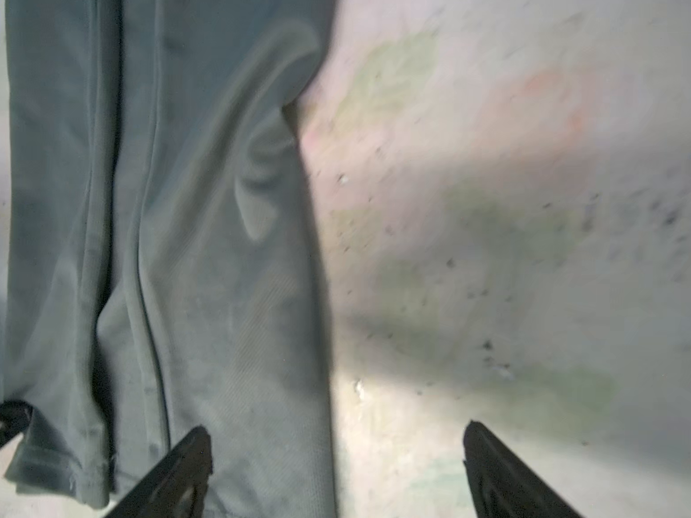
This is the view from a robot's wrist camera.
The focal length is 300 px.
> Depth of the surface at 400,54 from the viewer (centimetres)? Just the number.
13.2
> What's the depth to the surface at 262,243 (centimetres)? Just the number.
14.9
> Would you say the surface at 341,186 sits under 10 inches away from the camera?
Yes.
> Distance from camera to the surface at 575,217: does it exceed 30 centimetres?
No.
